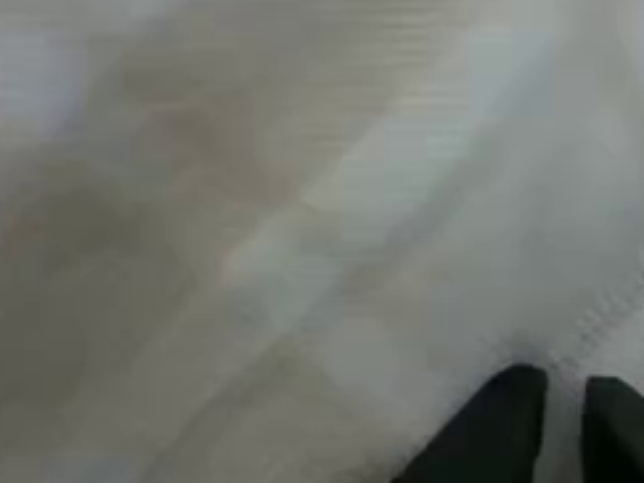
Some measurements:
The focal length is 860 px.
The depth of the spot at x=173, y=27 is 90 mm.
Seen from the camera, the spot at x=131, y=210 lies at a depth of 94 mm.
Of the towel at pixel x=616, y=295 and the spot at x=6, y=348, the shallower in depth is the spot at x=6, y=348.
From the towel at pixel x=616, y=295 to the spot at x=117, y=287 it is 64 mm.
The distance between the lens and the spot at x=9, y=27 is 88 mm.
The distance from the camera to the spot at x=117, y=287 is 95 mm.
The spot at x=541, y=11 has a depth from the camera of 100 mm.
